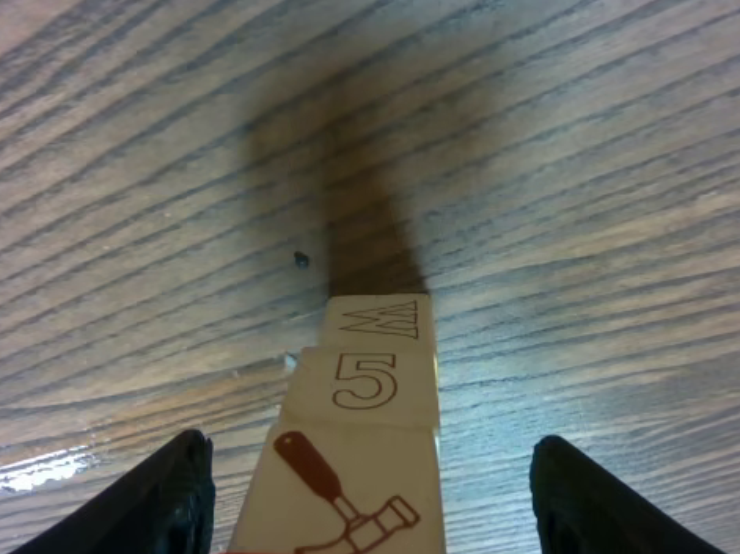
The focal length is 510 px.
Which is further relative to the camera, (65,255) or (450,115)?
(65,255)

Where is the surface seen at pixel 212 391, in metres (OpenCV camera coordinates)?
(-0.051, 0.037, 0.167)

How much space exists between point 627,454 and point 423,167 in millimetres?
120

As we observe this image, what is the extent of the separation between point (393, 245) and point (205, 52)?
68 millimetres

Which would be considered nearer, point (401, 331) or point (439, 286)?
point (401, 331)

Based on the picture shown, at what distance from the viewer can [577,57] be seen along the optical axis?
12.0cm

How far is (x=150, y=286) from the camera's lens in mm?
152

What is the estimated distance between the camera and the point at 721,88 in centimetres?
12.1

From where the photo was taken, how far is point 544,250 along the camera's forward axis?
0.141 meters

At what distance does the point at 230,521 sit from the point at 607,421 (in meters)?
0.140

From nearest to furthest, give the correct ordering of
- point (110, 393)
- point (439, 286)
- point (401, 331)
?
1. point (401, 331)
2. point (439, 286)
3. point (110, 393)

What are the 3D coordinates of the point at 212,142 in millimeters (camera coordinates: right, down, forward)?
(-41, -35, 134)

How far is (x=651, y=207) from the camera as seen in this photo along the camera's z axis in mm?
134

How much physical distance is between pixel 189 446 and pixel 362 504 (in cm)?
3.2

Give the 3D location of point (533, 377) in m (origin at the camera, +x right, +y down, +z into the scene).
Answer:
(0.051, 0.031, 0.158)

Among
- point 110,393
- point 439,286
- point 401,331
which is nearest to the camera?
point 401,331

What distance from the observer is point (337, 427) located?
9.0 centimetres

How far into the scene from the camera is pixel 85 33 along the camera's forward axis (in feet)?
0.410

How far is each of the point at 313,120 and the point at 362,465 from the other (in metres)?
0.086

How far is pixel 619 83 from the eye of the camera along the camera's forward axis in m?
0.122

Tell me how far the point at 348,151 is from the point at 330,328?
0.151 ft

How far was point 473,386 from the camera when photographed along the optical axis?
0.161m
